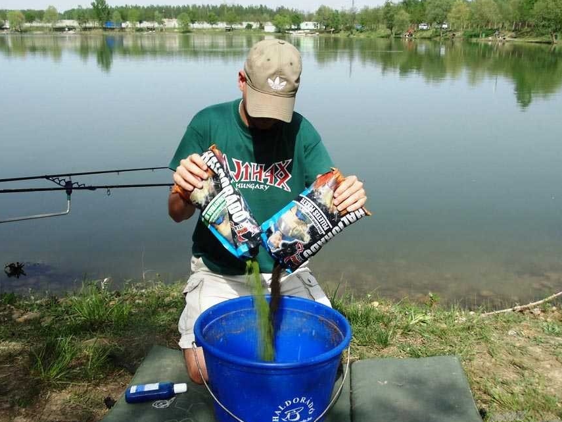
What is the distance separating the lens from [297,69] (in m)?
2.41

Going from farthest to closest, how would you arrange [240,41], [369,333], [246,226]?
1. [240,41]
2. [369,333]
3. [246,226]

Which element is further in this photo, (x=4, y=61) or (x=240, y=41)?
(x=240, y=41)

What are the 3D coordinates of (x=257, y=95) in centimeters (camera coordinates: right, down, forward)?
(-10, -49, 235)

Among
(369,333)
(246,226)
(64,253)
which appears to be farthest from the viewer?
(64,253)

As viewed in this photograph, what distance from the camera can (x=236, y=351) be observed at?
2411 millimetres

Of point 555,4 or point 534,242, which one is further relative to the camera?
point 555,4

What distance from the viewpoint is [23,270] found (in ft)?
17.3

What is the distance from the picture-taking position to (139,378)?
2.59m

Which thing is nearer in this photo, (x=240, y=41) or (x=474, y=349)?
(x=474, y=349)

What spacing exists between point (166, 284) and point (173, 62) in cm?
2230

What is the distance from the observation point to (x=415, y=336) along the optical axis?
123 inches

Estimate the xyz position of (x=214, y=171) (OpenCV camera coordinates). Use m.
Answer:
(-0.27, -0.16, 2.20)

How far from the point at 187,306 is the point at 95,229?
4030 mm

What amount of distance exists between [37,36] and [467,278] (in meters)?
76.6

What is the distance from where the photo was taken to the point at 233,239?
221 centimetres

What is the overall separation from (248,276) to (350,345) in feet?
3.03

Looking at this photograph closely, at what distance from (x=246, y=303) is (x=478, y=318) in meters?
1.75

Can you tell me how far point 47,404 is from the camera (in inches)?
97.0

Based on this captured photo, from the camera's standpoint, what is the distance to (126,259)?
5.56 m

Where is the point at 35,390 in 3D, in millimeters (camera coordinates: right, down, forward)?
(-1139, 831, 2549)

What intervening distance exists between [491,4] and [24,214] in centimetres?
7637

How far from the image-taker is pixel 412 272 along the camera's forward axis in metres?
5.27
